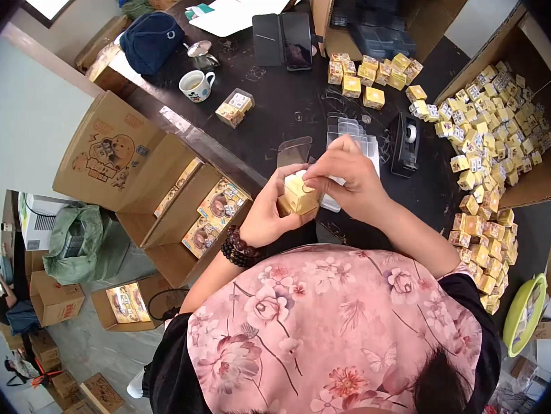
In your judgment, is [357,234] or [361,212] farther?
[357,234]

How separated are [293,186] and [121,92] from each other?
201.1cm

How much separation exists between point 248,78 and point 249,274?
0.523 meters

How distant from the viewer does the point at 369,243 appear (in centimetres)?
60.4

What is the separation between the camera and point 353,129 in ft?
1.486

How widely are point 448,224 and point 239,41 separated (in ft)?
2.804

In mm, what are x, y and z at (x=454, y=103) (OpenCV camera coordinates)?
(552, -323, 414)

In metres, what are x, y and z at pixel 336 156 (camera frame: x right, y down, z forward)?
(0.072, -0.060, 0.239)

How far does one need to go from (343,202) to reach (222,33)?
659mm

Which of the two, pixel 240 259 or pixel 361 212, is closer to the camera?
pixel 361 212

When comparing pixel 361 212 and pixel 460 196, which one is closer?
pixel 361 212

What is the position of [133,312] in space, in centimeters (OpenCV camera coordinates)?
(-74.3, 54.9, 81.7)

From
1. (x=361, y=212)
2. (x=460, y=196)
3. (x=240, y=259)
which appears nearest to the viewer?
(x=361, y=212)

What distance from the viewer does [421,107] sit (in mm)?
426

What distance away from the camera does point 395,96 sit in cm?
48.0

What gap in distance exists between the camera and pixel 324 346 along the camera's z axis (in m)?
0.175

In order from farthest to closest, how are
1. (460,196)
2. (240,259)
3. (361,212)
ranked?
(460,196), (240,259), (361,212)

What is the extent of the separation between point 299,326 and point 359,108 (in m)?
0.523

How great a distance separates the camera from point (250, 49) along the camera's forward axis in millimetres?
530

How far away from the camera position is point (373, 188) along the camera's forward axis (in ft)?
0.762

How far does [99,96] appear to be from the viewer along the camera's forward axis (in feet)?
1.951

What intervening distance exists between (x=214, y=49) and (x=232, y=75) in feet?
0.558

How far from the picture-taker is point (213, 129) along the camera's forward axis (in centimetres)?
51.2
